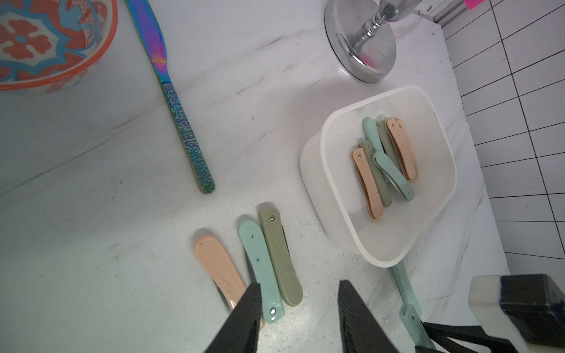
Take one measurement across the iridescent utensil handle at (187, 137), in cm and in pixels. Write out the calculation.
Actual size: about 10.5 cm
Edge pixels: (164, 82), (210, 192)
Apparent size = sqrt((210 - 164)^2 + (192 - 82)^2) = 119 px
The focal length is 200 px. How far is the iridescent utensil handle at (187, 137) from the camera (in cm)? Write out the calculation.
Distance = focal length * actual size / apparent size = 200 * 10.5 / 119 = 17.6 cm
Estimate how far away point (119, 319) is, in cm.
14.8
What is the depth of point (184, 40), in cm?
20.3
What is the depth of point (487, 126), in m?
0.528
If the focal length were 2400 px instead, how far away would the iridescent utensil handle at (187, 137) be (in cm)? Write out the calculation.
Distance = focal length * actual size / apparent size = 2400 * 10.5 / 119 = 211.8 cm
